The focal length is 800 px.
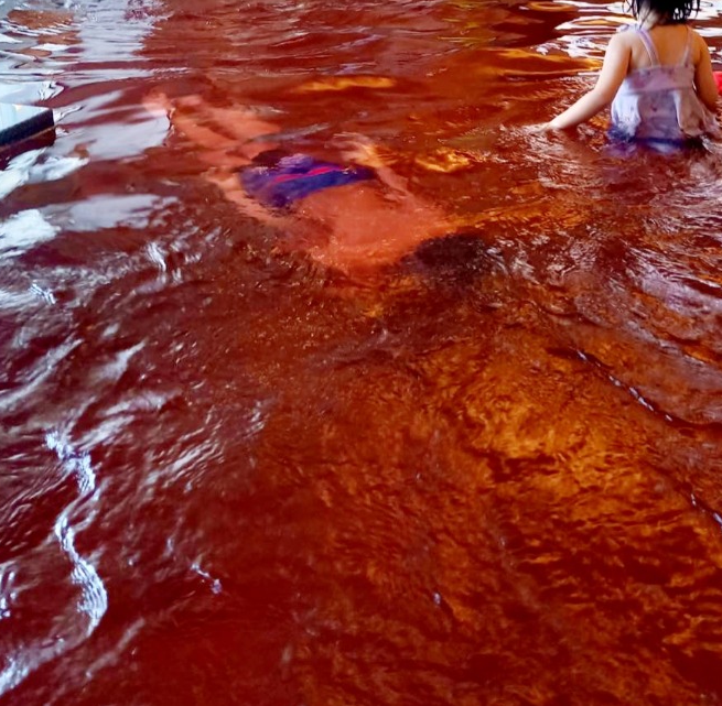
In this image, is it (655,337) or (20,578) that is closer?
(20,578)

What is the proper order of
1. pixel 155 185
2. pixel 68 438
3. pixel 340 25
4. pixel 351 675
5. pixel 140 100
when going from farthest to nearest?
pixel 340 25
pixel 140 100
pixel 155 185
pixel 68 438
pixel 351 675

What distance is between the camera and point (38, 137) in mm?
3835

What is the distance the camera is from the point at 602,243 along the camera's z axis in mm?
2930

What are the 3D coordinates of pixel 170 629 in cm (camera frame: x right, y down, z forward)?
(-37, 54, 157)

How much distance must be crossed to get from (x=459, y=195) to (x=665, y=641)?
2180 millimetres

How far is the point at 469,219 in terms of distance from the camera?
10.3 ft

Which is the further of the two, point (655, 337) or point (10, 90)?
point (10, 90)

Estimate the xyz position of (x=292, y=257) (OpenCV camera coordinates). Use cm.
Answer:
(-24, -34, 283)

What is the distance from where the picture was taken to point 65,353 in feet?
7.67

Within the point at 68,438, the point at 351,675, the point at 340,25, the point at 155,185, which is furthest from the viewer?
the point at 340,25

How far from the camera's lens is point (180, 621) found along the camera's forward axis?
1587 millimetres

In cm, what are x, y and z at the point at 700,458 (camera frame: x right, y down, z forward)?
(84, 26, 196)

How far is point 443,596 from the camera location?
163 centimetres

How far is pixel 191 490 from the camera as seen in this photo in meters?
1.87

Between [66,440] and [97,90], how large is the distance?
10.5 feet

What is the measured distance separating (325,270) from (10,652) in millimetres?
1594

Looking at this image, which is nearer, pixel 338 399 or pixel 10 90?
pixel 338 399

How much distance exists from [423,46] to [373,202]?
290cm

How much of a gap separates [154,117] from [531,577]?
3.35 metres

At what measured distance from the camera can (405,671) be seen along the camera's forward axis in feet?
4.89

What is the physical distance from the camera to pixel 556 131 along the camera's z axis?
158 inches

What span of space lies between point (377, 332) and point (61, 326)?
969mm
